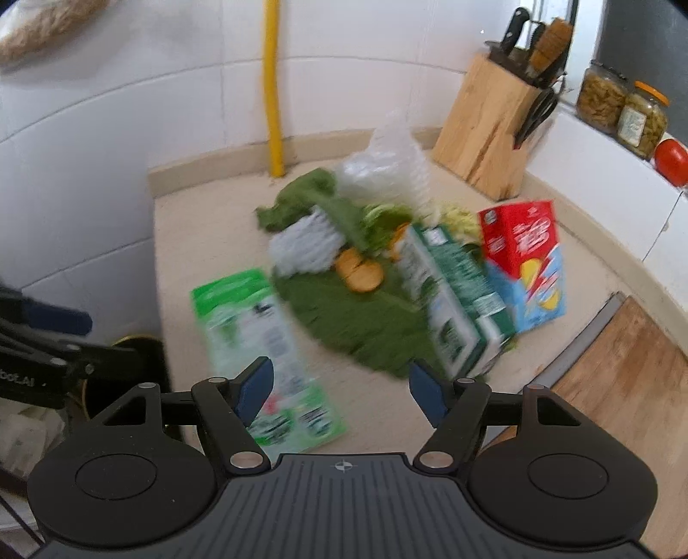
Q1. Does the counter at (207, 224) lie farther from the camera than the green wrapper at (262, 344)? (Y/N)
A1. Y

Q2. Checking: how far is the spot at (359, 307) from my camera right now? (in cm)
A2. ~28.4 centimetres

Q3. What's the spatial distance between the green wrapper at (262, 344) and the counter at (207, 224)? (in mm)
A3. ~198 millimetres

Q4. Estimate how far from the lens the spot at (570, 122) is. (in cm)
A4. ~37.1 centimetres

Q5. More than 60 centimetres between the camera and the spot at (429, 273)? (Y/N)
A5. N

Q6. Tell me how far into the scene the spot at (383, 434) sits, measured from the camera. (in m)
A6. ~0.208 metres

